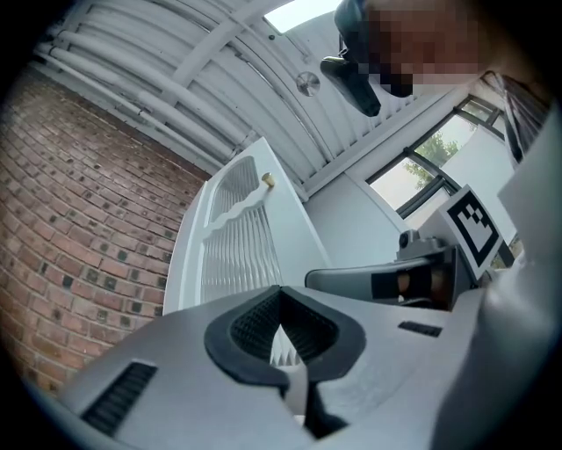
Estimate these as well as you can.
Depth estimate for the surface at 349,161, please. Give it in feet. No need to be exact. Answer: 5 feet.
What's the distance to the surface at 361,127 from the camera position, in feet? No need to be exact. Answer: 5 feet.
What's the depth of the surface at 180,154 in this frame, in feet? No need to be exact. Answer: 3 feet.
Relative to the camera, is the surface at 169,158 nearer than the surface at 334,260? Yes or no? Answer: Yes.
